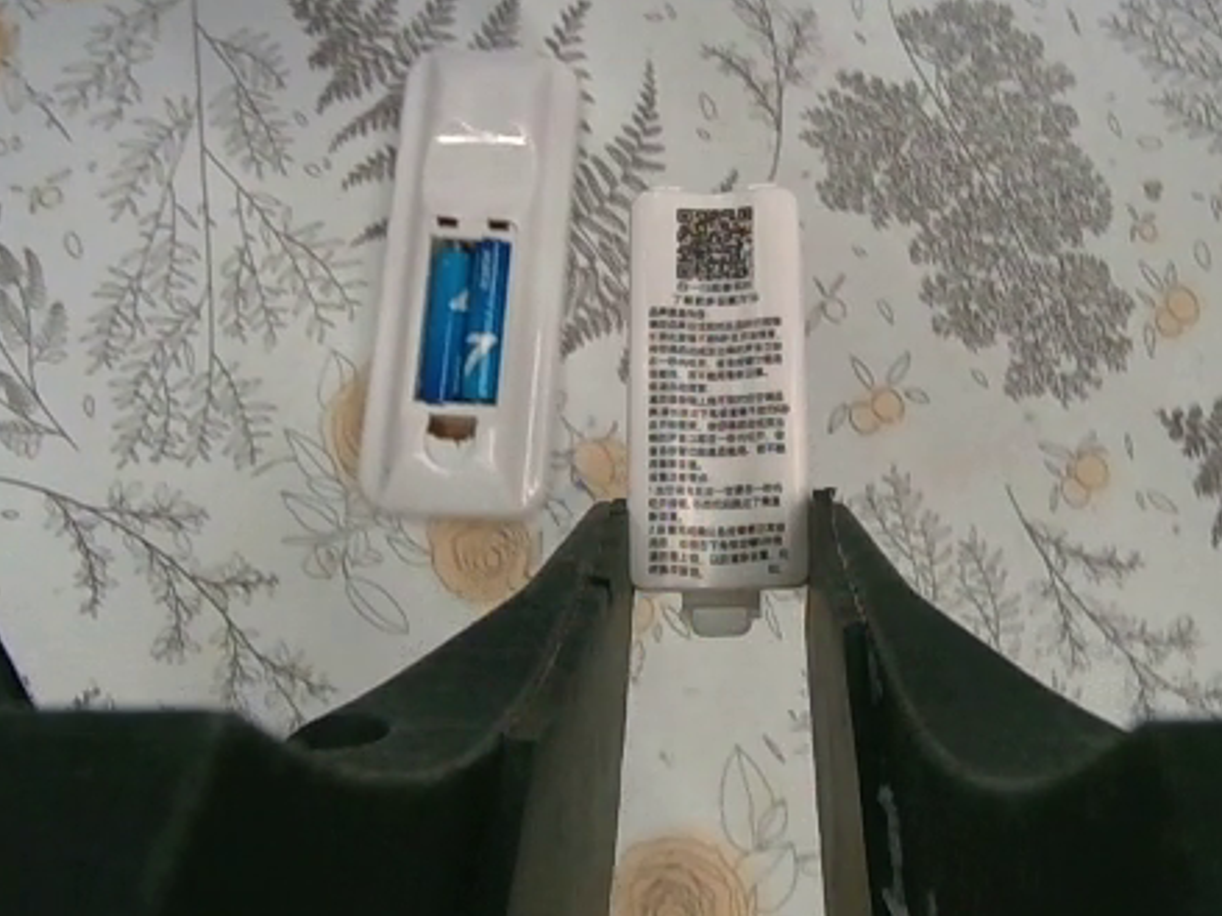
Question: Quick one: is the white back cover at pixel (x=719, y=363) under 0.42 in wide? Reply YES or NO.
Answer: NO

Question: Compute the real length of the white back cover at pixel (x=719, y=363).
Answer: About 2.1 in.

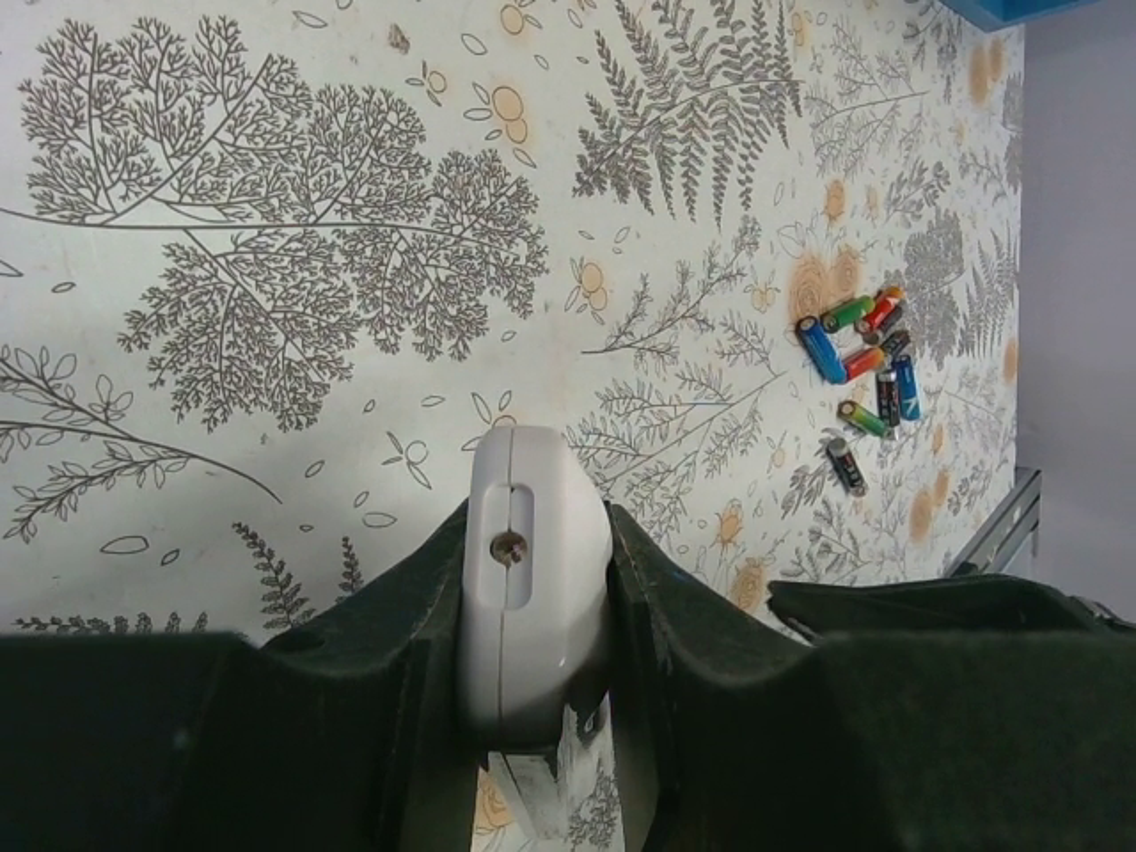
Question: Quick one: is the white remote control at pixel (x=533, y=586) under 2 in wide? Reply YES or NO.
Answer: YES

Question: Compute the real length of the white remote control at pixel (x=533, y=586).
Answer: About 1.8 in.

